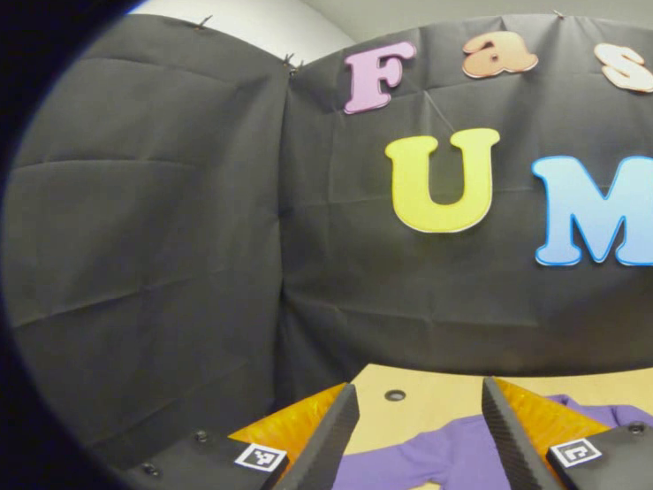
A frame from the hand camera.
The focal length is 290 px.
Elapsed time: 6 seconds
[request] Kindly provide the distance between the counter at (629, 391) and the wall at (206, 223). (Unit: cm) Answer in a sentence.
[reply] My estimate is 143.2 centimetres.
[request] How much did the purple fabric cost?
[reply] The photo doesn't show a price, so I can't tell what it cost.
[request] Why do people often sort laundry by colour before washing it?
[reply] Sorting helps keep dye from dark or bright clothes from staining lighter ones.
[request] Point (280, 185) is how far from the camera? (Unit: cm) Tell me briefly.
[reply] 124.8 centimetres.
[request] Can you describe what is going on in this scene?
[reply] Two gripper fingers reach over a light wooden surface with a purple piece of fabric on it. Behind it hangs dark, creased cloth decorated with big colourful letters. A pale wall or ceiling shows above the cloth.
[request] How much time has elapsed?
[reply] 6 seconds
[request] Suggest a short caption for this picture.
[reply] Gripper facing a lettered backdrop
